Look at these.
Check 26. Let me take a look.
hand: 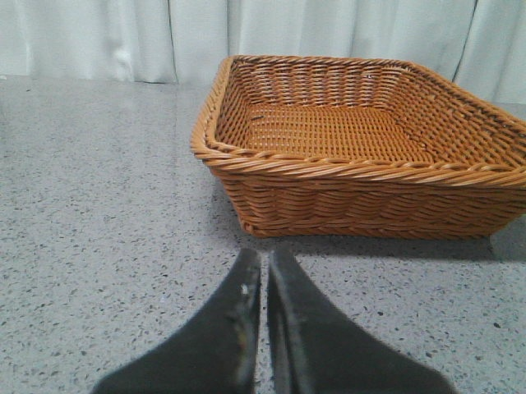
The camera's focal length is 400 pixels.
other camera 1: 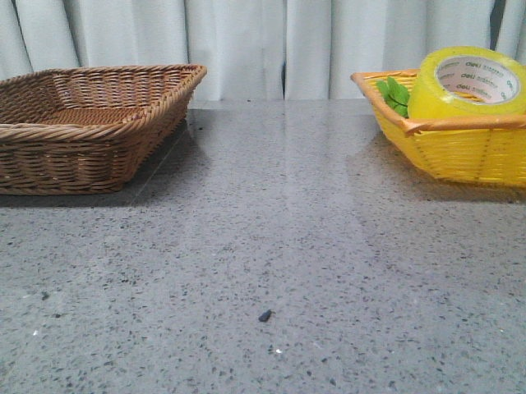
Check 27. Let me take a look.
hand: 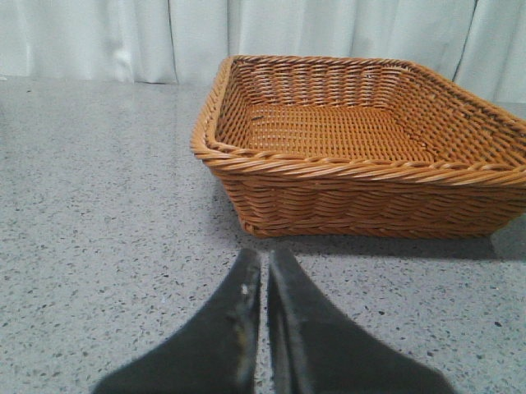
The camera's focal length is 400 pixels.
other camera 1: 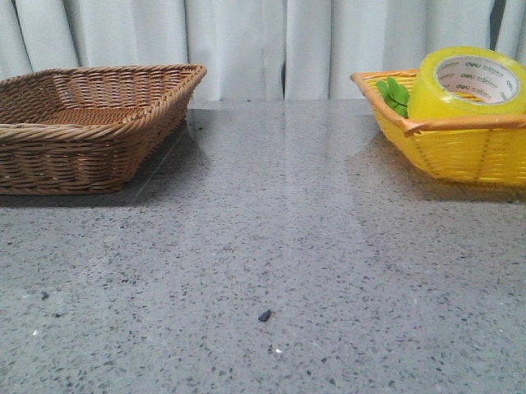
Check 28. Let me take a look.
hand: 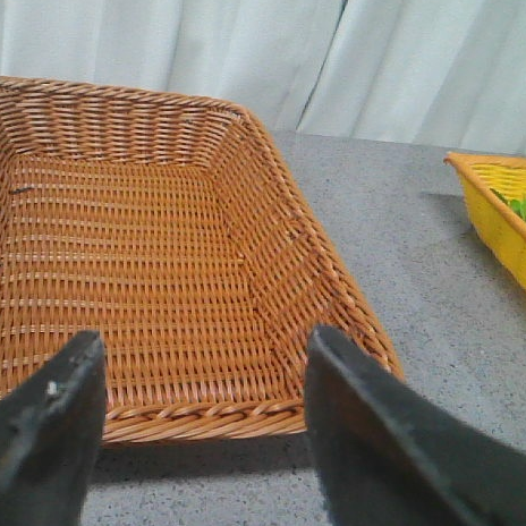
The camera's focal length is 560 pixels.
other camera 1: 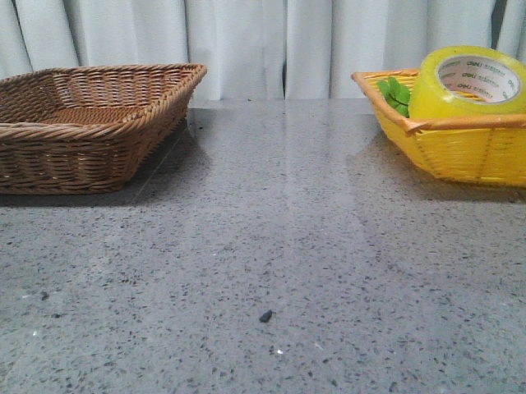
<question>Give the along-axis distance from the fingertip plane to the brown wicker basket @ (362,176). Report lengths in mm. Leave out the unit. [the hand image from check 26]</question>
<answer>103</answer>
